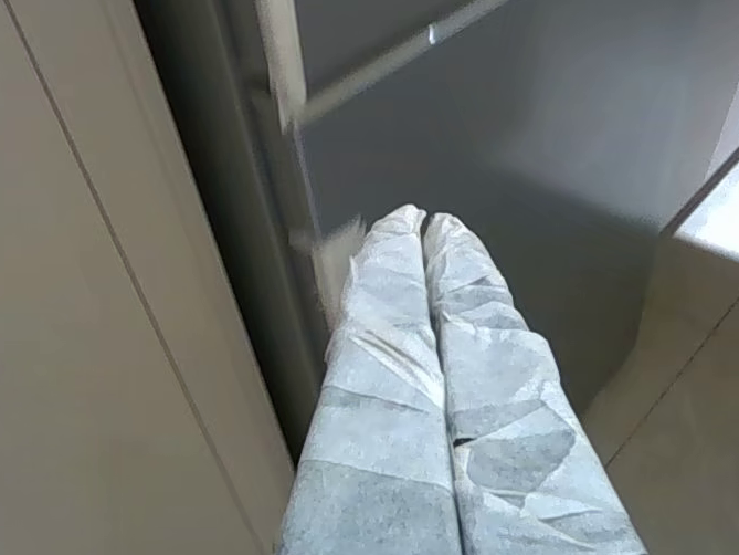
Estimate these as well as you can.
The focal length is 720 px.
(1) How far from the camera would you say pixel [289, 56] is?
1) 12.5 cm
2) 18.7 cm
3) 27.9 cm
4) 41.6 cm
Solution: 4)
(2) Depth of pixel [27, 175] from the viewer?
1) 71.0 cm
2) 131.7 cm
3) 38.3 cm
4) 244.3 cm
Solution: 3)
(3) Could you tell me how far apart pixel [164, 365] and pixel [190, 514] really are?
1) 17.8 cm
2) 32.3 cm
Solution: 1)
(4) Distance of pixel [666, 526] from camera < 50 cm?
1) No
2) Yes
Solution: 1)
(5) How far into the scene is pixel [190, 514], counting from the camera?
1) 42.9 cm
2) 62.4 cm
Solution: 2)
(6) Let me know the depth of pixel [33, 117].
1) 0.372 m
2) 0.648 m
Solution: 1)
